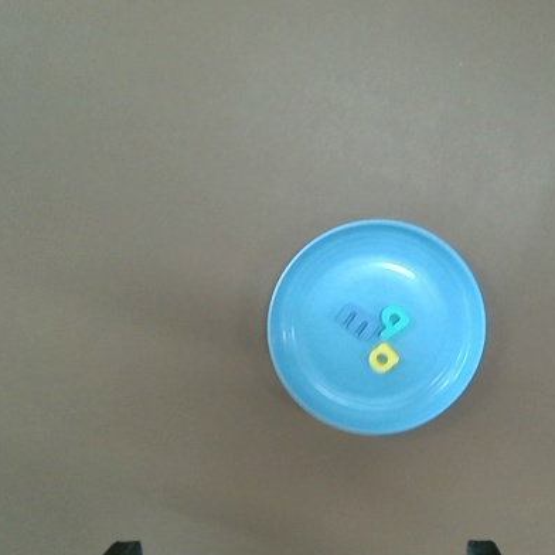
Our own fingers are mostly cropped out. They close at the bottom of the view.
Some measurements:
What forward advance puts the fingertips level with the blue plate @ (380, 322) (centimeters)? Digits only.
35.5
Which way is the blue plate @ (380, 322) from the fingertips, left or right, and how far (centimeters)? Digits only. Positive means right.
4.6
